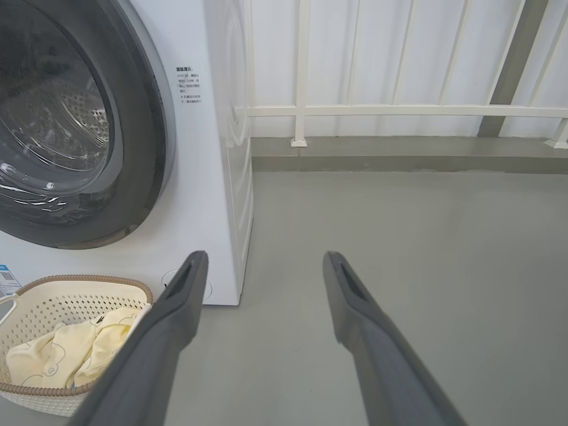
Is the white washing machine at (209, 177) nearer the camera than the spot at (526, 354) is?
Yes.
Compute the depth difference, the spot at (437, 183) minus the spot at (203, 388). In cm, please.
65.6cm.
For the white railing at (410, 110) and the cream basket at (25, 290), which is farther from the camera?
The white railing.
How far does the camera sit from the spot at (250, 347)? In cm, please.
56.6cm.
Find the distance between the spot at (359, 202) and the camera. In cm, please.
103.7cm.
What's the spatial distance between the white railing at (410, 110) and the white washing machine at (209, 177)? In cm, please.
104.5cm.
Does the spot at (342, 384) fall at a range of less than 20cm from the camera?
No.
